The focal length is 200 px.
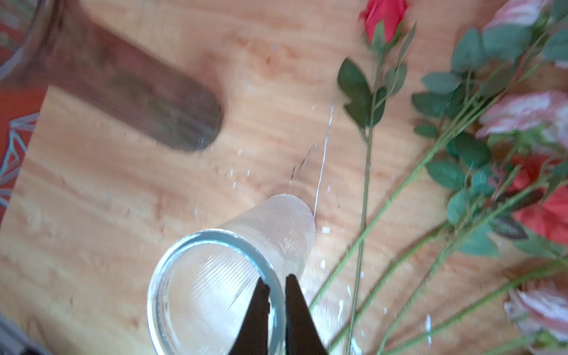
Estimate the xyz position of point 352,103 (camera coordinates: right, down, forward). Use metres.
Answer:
(0.102, -0.087, 0.270)

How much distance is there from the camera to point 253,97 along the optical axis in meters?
0.31

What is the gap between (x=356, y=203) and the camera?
0.881 feet

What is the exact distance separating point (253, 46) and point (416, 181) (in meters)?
0.30

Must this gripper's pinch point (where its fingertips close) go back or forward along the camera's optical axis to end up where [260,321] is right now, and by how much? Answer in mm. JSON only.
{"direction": "back", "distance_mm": 28}

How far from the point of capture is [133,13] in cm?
36.6

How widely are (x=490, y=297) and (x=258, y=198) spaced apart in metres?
0.29

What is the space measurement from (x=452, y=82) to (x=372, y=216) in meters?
0.19

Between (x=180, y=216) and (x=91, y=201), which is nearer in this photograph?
(x=180, y=216)

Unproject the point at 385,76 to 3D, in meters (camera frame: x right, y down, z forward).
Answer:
(0.148, -0.121, 0.270)

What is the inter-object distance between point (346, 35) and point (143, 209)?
0.41m

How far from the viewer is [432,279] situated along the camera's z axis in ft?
0.80

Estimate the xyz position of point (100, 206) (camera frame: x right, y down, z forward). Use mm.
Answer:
(-310, 58, 348)

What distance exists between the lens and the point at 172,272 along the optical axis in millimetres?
99

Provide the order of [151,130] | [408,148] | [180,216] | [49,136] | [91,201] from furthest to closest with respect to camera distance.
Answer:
[49,136]
[91,201]
[180,216]
[408,148]
[151,130]

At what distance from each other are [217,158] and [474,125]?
355 millimetres

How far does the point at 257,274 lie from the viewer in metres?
0.12

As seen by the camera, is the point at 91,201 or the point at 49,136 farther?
the point at 49,136

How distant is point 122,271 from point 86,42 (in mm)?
330

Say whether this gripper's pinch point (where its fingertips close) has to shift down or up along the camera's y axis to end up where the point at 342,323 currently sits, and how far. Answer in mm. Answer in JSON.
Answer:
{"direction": "down", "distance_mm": 136}

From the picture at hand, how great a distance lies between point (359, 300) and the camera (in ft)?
0.85

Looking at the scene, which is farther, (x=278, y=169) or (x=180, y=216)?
(x=180, y=216)

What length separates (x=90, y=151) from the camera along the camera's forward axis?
14.24 inches

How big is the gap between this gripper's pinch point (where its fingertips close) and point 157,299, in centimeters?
5.8

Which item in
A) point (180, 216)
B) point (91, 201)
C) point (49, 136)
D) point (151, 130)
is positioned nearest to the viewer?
point (151, 130)

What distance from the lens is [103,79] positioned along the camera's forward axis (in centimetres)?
15.9

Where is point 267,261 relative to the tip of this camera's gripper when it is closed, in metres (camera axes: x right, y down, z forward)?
(-0.003, -0.013, -0.006)
